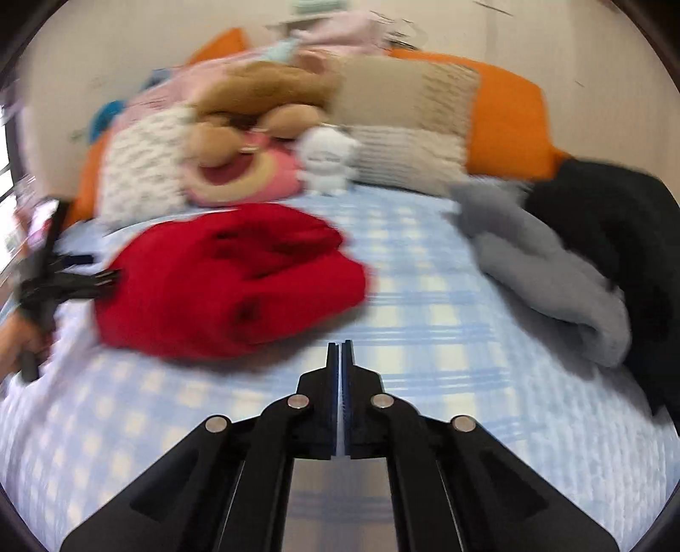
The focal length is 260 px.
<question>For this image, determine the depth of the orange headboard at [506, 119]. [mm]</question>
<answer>540</answer>
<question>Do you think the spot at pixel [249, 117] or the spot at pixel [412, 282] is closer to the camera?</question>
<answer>spot at pixel [412, 282]</answer>
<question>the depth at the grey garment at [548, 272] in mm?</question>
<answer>212</answer>
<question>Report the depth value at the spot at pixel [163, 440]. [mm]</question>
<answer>149</answer>
